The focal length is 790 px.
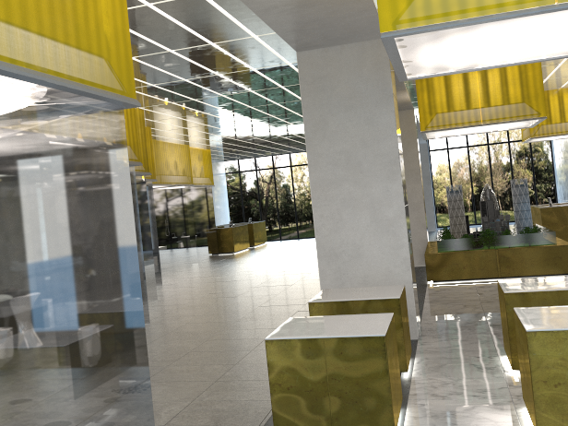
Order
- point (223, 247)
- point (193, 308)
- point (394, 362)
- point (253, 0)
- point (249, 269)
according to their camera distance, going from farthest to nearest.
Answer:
point (223, 247)
point (249, 269)
point (193, 308)
point (253, 0)
point (394, 362)

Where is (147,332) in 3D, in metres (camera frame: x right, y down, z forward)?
(-3.07, 2.69, 17.48)

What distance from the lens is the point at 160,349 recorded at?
15.1 metres

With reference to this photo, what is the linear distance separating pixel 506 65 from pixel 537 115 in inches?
445

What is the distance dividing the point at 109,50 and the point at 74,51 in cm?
89

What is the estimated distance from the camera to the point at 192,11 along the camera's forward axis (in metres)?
12.9

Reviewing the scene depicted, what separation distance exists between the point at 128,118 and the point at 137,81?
41.0 inches

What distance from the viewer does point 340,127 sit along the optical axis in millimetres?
14658

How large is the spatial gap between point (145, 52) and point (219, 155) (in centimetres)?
3372

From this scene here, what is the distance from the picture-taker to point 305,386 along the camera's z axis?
344 inches

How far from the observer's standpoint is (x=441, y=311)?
17.7 metres

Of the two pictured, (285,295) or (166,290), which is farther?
(166,290)

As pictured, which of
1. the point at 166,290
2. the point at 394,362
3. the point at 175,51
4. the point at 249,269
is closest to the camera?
the point at 394,362

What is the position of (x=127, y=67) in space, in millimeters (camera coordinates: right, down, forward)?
(-1715, -1606, 8518)

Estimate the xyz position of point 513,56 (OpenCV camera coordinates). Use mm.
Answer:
(2766, -1930, 10330)

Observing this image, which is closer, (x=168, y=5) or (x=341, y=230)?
(x=168, y=5)

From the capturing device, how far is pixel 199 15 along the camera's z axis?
13.2 m

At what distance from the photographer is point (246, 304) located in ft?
69.4

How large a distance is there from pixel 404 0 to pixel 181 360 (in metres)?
8.26

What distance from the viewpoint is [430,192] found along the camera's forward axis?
5009cm

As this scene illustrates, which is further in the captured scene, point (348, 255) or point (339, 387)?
point (348, 255)

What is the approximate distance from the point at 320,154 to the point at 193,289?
12784 mm

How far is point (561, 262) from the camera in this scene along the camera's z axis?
72.1ft
